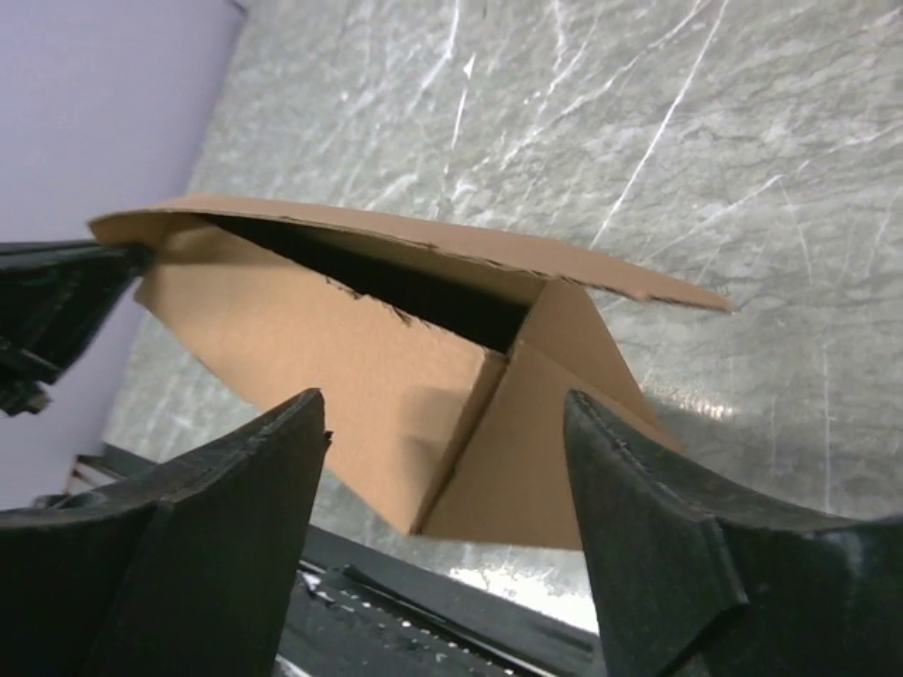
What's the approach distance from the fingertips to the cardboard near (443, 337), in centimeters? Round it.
3
